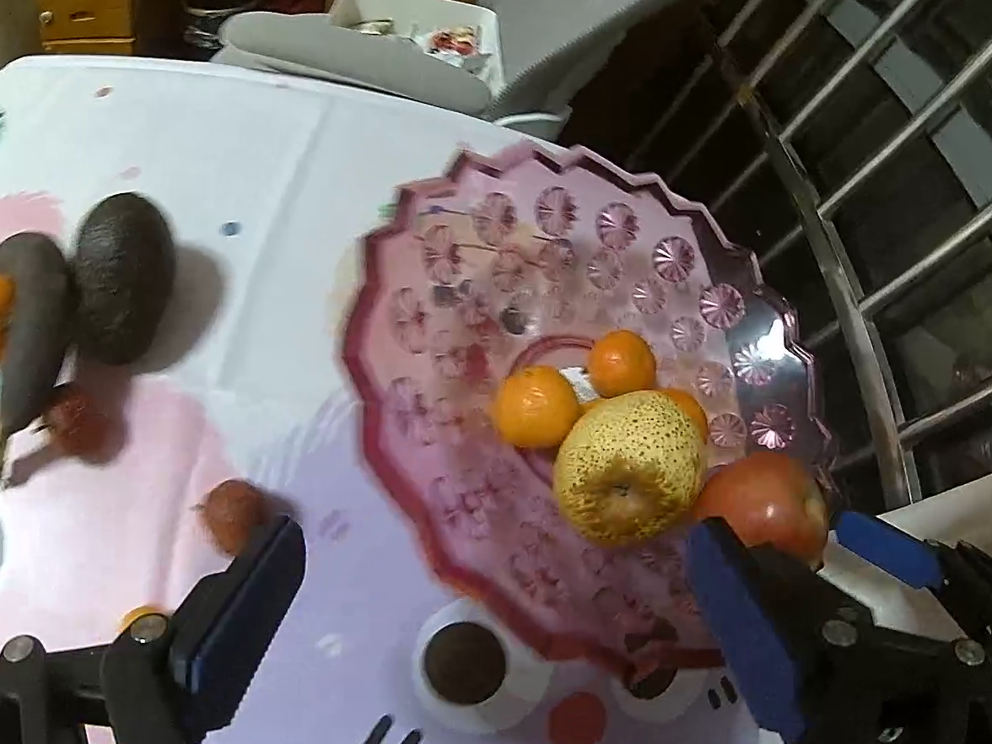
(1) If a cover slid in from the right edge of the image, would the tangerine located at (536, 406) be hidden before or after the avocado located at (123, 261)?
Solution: before
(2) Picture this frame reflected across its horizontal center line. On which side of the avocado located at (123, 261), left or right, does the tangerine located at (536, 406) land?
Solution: right
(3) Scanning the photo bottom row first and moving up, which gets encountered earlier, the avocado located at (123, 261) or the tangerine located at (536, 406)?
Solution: the tangerine
